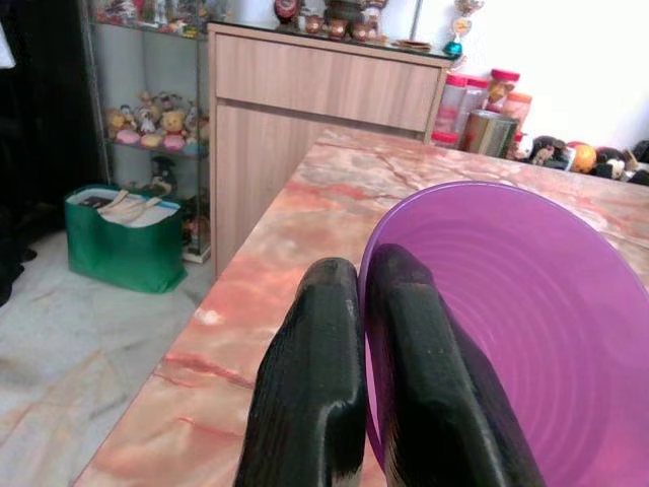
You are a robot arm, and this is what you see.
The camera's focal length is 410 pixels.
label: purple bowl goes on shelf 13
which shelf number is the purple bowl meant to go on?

the purple bowl should go on shelf 13.

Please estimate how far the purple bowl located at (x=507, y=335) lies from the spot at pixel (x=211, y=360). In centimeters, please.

21.0 cm

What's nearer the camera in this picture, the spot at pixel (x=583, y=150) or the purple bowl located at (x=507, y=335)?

the purple bowl located at (x=507, y=335)

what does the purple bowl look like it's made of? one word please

plastic

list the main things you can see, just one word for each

bowl, table, cabinet, bag, jars, figurines, shelves, gripper

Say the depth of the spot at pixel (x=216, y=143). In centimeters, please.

113.3 cm

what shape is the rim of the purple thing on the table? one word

round

